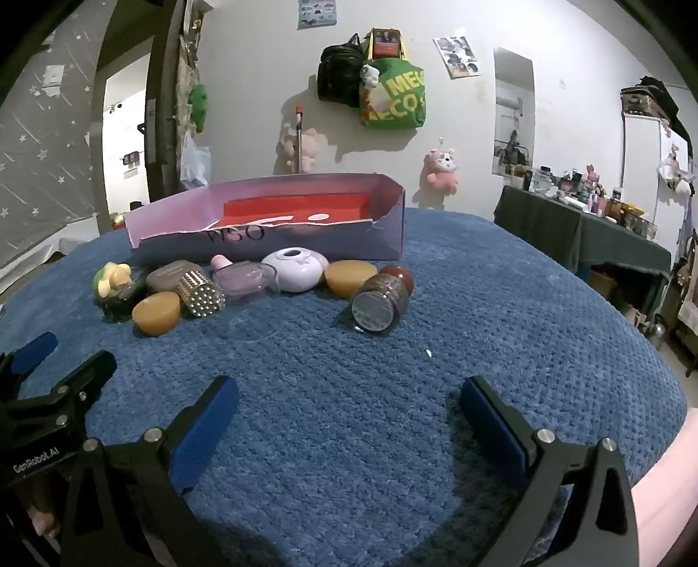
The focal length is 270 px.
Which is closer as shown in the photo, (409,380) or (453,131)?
(409,380)

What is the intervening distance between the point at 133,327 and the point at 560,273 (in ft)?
1.39

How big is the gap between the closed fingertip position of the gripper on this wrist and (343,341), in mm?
23

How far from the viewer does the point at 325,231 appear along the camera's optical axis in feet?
0.74

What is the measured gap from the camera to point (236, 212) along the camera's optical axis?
0.42 m

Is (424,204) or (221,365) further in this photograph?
(424,204)

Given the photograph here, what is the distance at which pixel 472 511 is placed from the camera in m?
0.06

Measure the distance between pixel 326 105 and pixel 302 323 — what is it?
4.667 feet

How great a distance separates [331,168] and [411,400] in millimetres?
1422

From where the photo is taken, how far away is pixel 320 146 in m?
1.24

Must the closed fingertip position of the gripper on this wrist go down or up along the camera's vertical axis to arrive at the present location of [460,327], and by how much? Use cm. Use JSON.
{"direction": "up", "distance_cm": 2.1}

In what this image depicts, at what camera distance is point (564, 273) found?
0.804 ft

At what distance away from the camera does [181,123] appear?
75.2 cm

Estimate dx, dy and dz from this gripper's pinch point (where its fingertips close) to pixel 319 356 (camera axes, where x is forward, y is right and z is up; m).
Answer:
(0.006, -0.017, 0.009)

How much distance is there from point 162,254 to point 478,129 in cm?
158.8

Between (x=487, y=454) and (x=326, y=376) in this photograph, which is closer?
(x=487, y=454)

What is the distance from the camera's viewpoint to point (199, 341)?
143mm

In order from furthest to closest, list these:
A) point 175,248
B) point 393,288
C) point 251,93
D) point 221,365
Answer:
point 251,93 → point 175,248 → point 393,288 → point 221,365

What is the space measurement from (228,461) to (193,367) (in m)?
0.06

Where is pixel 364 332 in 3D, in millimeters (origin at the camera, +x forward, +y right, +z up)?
(153, 9, -17)

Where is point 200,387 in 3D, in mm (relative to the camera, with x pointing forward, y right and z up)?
(112, -73, -42)

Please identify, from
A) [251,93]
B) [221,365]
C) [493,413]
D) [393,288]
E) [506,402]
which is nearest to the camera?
[493,413]

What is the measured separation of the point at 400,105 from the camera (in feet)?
3.25

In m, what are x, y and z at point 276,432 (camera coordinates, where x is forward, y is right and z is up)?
(0.096, -0.029, -0.052)

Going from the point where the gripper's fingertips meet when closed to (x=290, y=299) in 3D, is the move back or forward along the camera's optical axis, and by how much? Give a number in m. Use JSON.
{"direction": "forward", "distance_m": 0.057}

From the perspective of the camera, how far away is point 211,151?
1229mm

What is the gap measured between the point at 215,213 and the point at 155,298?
339mm
